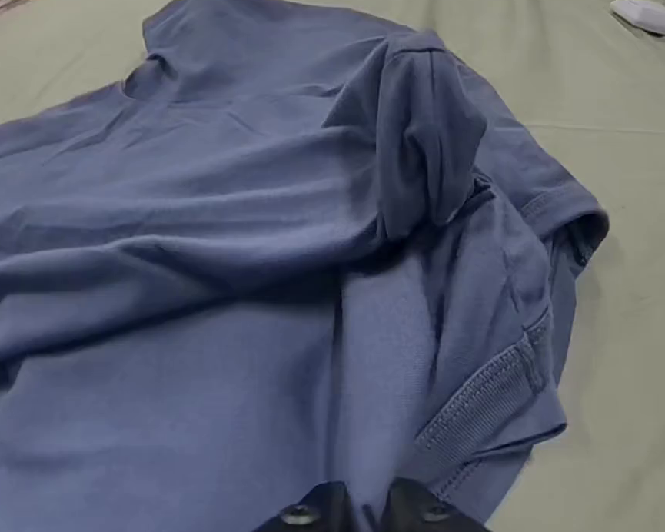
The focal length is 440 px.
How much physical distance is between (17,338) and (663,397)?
0.239 m

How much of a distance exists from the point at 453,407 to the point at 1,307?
18.3cm

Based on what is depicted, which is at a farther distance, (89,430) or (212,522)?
(89,430)

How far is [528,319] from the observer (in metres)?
0.119

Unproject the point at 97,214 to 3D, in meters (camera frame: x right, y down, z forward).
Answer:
(-0.104, -0.024, 0.176)

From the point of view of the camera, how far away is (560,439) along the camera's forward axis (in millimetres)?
110

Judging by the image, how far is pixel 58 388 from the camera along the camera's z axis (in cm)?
13.9

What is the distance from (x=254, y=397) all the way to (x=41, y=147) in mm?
245

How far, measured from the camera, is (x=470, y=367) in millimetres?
116

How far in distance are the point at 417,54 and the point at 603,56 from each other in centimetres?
21.8

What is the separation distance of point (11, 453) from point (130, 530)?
0.061 m

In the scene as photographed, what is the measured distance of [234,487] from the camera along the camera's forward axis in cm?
11.4

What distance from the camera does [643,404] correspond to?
11.2cm

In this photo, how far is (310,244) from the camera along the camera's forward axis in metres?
0.144

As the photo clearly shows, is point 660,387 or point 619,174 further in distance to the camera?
point 619,174

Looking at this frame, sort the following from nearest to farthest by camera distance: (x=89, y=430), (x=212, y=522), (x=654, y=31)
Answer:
(x=212, y=522) < (x=89, y=430) < (x=654, y=31)

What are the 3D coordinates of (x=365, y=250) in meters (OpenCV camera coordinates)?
(0.011, -0.005, 0.145)

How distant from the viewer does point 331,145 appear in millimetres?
171

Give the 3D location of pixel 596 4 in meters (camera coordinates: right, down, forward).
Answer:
(0.240, -0.254, 0.316)

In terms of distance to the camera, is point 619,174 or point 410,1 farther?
point 410,1

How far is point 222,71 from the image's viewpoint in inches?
9.83

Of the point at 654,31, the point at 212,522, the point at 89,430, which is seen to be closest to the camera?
the point at 212,522

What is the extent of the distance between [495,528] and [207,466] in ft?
0.279
